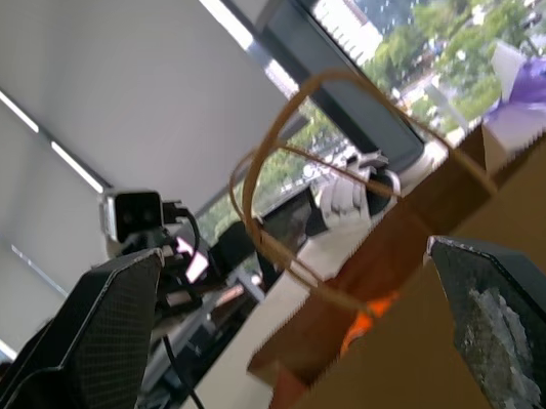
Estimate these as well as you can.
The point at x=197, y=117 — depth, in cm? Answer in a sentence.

The camera is separated from the point at x=197, y=117 by 121 cm.

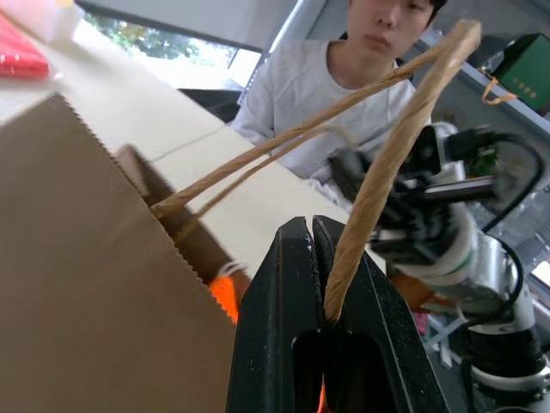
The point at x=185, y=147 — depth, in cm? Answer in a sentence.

The camera is separated from the point at x=185, y=147 by 53 cm.

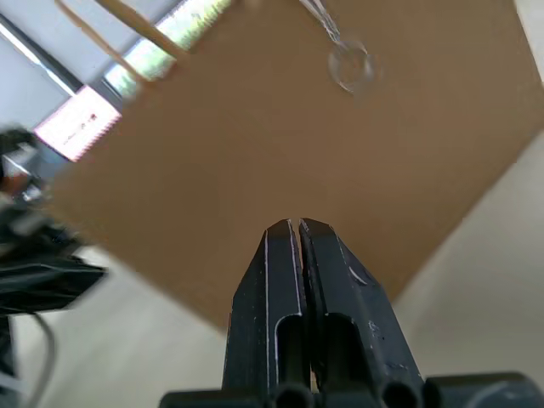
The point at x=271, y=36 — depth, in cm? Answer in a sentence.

The camera is separated from the point at x=271, y=36 by 11 cm.

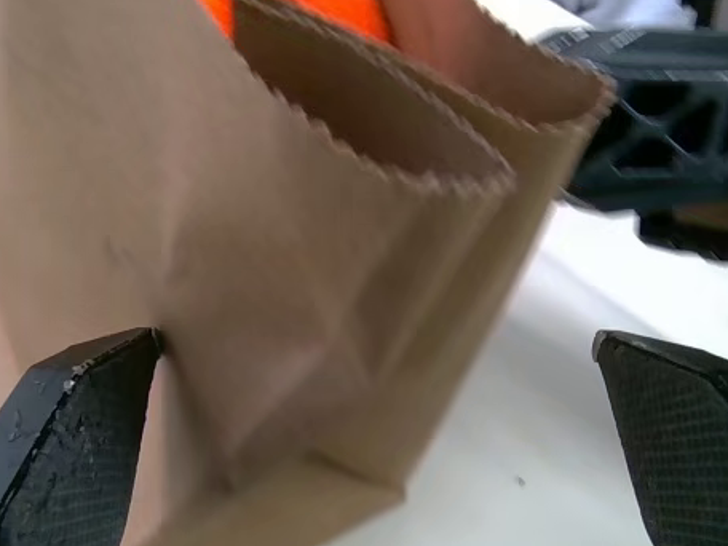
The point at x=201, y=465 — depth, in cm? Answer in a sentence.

The camera is separated from the point at x=201, y=465 by 9 cm.

